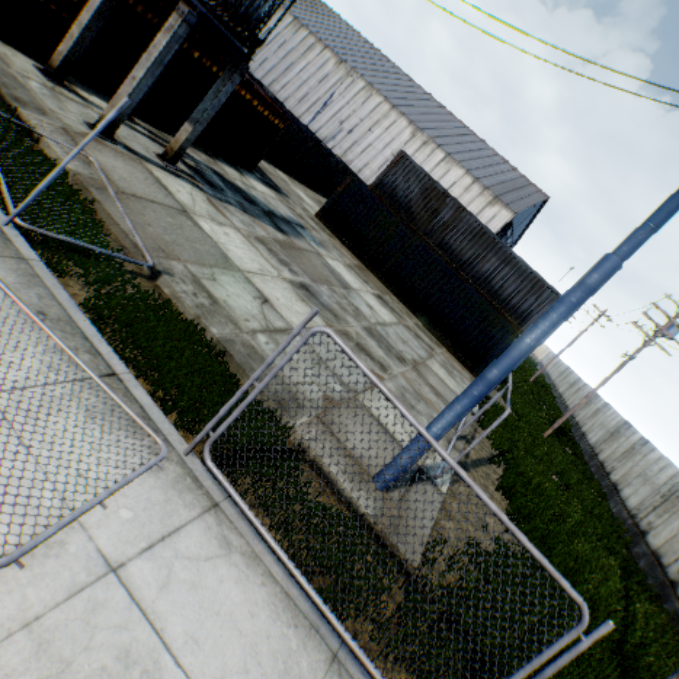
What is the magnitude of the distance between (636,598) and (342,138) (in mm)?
50307

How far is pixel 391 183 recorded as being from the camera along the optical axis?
26371 mm

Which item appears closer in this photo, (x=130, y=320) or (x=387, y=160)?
(x=130, y=320)

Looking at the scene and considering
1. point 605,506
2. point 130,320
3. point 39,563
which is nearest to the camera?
point 39,563

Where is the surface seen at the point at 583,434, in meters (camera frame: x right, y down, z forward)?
(18.25, 6.94, 33.52)

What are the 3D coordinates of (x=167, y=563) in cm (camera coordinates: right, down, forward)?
(-144, 189, 427)

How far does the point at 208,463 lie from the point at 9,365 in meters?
2.07

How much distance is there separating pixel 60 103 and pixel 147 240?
499 centimetres

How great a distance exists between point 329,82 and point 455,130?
1650 cm

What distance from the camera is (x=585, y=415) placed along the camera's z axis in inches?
1451

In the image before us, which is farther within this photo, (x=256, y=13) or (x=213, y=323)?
(x=256, y=13)

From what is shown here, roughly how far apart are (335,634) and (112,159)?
10185mm

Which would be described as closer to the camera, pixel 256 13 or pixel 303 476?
pixel 303 476

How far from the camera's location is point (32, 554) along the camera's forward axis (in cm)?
362

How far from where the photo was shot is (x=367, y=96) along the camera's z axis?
52.0 metres

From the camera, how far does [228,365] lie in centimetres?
732

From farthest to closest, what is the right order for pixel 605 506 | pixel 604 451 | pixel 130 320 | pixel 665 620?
pixel 604 451 > pixel 605 506 > pixel 665 620 > pixel 130 320

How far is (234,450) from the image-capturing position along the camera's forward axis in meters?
6.06

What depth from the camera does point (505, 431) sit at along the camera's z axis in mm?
17564

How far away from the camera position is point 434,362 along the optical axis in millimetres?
18486

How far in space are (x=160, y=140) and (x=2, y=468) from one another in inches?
518

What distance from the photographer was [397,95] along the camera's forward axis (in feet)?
177

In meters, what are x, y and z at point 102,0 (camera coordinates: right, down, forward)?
(-5.45, -7.90, 10.87)
